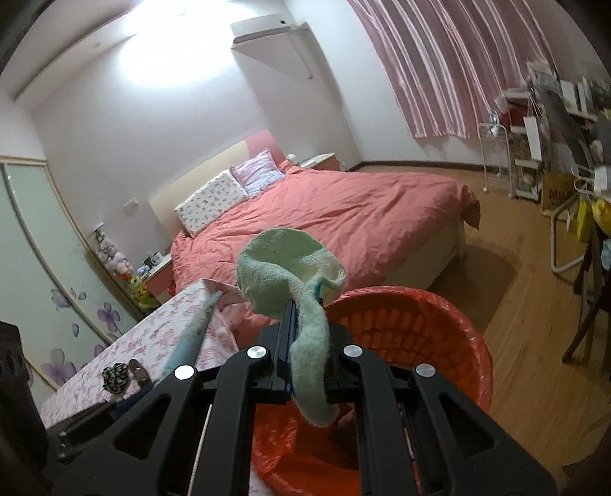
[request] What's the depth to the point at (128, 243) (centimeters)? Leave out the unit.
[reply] 191.3
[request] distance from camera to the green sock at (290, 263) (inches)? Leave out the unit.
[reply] 5.2
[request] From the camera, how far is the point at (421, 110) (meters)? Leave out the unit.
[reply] 1.791
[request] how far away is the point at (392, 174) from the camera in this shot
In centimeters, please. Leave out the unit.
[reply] 122.8
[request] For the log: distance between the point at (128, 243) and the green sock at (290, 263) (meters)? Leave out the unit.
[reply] 2.535
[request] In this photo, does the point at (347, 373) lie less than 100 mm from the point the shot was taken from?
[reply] yes
